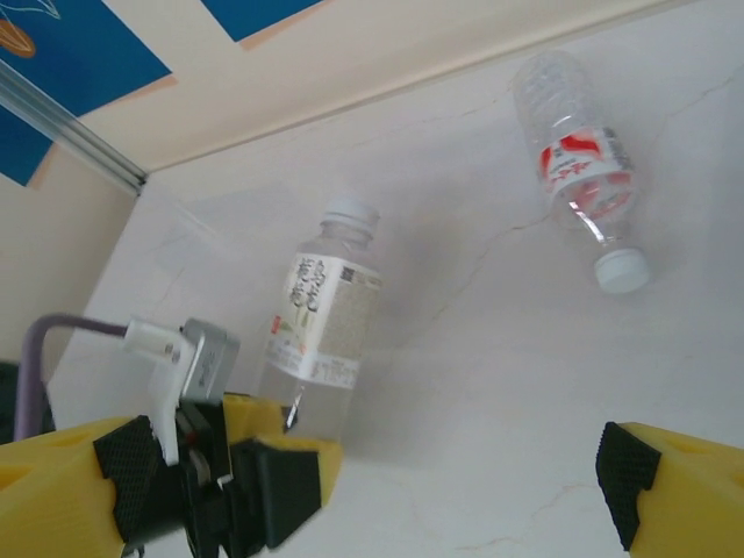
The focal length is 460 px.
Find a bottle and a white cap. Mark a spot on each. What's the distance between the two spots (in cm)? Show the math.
Bottle: pixel (582, 163), depth ≈ 32.6 cm
White cap: pixel (621, 270), depth ≈ 29.7 cm
Gap across the image ≈ 7.8 cm
Depth gap = 32.6 − 29.7 = 2.9 cm
Straight-line distance = √(gap across the image² + depth gap²) = √(7.8² + 2.9²) = 8.3 cm
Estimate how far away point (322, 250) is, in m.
0.306
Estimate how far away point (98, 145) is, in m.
0.805
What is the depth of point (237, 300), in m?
0.537
